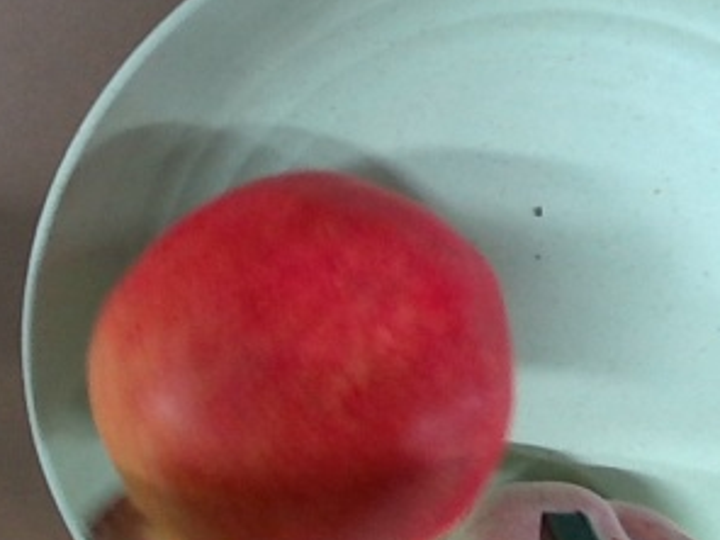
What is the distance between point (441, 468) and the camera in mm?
171

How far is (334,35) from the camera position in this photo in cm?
18.4

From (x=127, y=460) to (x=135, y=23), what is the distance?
9.0 cm

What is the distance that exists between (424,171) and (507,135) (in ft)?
0.062

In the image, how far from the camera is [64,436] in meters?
0.218

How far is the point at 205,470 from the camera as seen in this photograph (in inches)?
6.39

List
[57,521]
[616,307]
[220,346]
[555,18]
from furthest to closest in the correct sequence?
1. [57,521]
2. [616,307]
3. [555,18]
4. [220,346]

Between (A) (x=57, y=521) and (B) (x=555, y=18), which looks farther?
(A) (x=57, y=521)

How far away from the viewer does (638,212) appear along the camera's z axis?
0.199 metres

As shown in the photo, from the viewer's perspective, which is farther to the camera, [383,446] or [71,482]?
[71,482]

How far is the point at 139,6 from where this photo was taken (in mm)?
193

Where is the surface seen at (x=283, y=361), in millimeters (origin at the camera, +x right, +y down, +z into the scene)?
(-13, 15, 159)

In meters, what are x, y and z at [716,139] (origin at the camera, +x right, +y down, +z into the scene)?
(0.072, -0.026, 0.191)

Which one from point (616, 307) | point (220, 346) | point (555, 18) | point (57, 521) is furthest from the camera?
point (57, 521)

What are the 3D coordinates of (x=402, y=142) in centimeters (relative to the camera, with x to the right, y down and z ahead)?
(0.9, -2.7, 19.6)

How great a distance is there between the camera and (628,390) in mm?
219

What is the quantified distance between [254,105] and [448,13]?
4.4cm

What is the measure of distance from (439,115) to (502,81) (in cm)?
1.5

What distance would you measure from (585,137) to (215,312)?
8.5 cm

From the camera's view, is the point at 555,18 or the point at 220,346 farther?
the point at 555,18

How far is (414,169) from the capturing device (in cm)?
19.9

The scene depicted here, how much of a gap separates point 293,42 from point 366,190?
34 millimetres

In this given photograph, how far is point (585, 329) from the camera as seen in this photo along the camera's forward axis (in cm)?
21.3
